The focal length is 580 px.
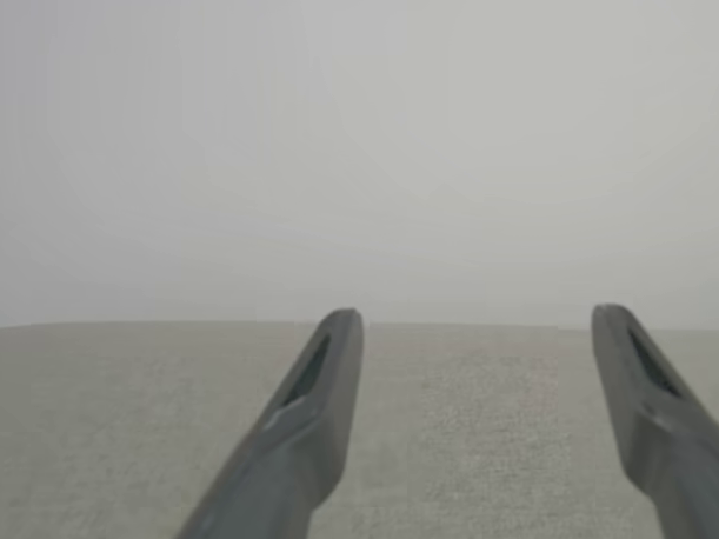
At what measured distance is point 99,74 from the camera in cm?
45.5

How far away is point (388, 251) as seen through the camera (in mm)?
532

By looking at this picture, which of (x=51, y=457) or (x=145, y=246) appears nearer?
(x=51, y=457)

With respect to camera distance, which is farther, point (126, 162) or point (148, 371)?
point (126, 162)

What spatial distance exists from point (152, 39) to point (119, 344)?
0.735 feet

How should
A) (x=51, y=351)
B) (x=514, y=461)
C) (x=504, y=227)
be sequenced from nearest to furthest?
(x=514, y=461) → (x=51, y=351) → (x=504, y=227)

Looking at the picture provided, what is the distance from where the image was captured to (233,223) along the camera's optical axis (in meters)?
0.52

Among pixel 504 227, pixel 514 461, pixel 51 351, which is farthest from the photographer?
pixel 504 227

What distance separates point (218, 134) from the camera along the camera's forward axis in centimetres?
48.1

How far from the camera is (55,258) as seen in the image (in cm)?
52.7

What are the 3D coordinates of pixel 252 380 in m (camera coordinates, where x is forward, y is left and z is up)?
(0.330, 0.057, -0.059)

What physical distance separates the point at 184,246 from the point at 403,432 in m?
0.31

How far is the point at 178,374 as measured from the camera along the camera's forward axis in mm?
340

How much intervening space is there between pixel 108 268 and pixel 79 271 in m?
0.02

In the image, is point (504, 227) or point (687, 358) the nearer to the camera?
point (687, 358)

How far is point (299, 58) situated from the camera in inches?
17.75

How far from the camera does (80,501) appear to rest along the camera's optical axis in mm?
266

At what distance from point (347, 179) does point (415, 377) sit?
22.8cm

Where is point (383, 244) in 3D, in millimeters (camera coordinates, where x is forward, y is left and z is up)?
(529, -20, 24)

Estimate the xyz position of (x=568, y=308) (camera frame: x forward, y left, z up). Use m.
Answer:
(0.559, -0.208, -0.040)

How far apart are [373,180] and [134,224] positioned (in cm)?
19.9

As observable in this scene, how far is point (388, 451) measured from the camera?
0.903ft
